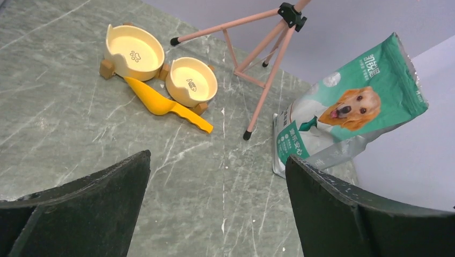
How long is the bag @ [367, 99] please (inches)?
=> Approximately 14.8 inches.
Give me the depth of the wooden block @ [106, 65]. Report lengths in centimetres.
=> Approximately 46.8 centimetres.
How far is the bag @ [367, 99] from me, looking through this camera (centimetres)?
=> Approximately 47.1 centimetres.
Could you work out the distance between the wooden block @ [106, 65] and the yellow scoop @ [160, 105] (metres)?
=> Approximately 0.132 metres.
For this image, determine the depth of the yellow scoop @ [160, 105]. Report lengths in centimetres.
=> Approximately 49.7 centimetres.
